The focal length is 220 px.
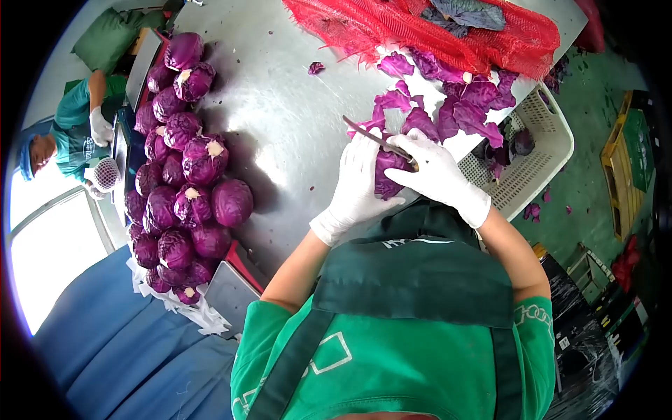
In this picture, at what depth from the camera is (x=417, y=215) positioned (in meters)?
0.389

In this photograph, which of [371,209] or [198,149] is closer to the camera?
[371,209]

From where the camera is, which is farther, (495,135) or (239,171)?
(239,171)

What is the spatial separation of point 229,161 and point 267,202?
15.2cm

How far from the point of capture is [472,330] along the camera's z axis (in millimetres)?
155

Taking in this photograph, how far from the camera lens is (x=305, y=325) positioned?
19.4 cm

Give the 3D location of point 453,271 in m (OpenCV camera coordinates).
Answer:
(0.124, 0.067, 0.211)

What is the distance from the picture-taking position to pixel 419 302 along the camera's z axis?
0.189 m

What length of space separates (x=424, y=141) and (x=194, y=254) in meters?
0.607

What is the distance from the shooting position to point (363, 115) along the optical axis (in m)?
0.389

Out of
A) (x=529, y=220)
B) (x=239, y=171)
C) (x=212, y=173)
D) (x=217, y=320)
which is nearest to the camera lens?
(x=212, y=173)

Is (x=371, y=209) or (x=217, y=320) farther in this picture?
(x=217, y=320)

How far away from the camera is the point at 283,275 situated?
0.333m

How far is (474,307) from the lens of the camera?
173mm

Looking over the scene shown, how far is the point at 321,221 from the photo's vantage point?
1.119 ft

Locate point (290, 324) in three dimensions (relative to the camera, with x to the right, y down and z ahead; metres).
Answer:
(-0.055, 0.122, 0.207)

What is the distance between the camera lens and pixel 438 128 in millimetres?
349

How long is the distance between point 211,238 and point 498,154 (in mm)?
980

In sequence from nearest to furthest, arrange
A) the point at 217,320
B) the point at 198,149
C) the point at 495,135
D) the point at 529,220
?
the point at 495,135 < the point at 198,149 < the point at 217,320 < the point at 529,220

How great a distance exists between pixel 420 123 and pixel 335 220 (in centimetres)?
23.0

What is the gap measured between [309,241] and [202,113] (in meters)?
0.468

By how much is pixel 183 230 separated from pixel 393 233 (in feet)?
1.742

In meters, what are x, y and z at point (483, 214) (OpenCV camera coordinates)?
(0.193, 0.003, 0.246)
